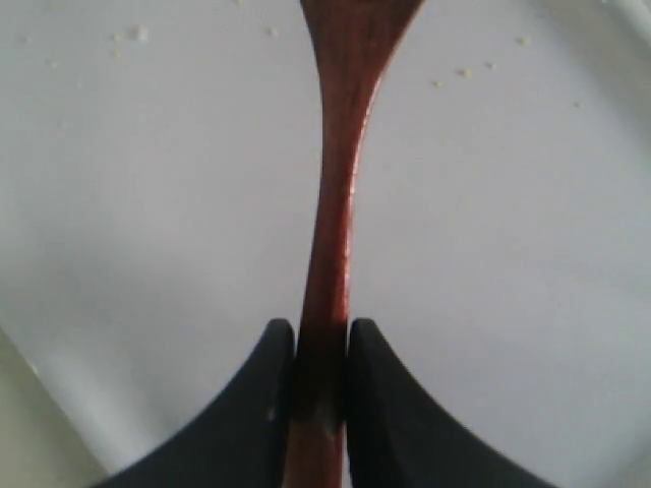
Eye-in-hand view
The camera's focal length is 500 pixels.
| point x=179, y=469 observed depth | 2.4 in |
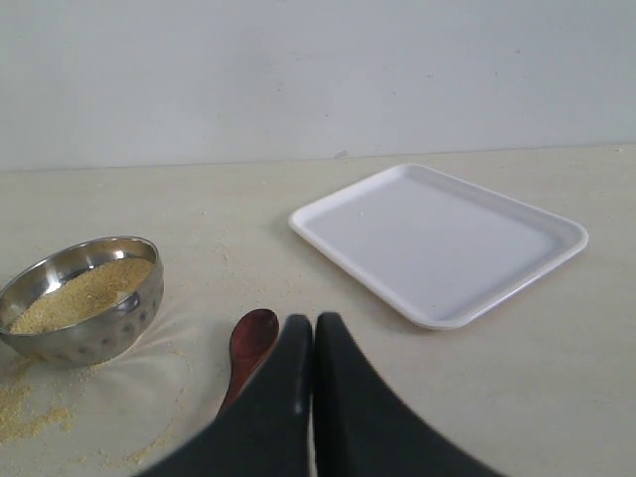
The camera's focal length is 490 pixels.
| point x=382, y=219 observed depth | 21.4 in |
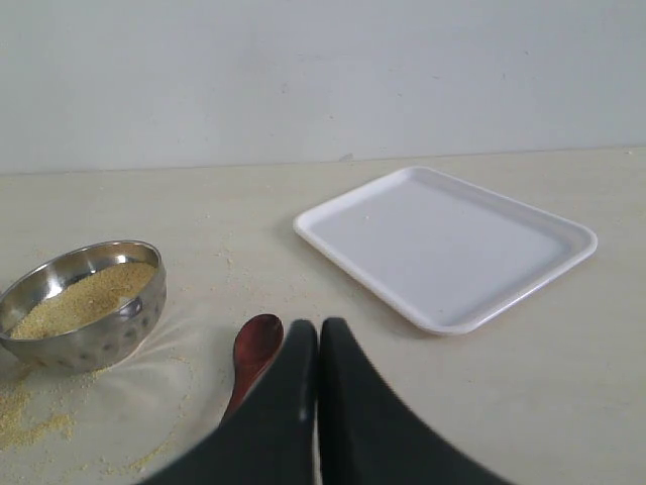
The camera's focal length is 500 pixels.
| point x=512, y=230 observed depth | 19.3 in |
